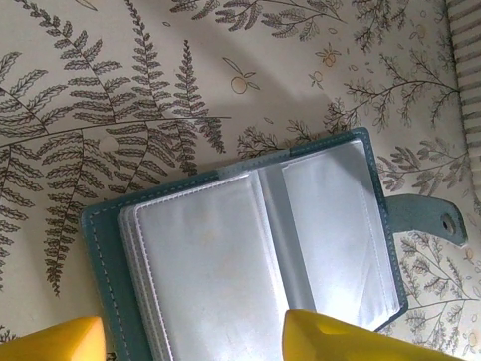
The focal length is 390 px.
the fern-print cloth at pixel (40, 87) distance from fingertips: 9 centimeters
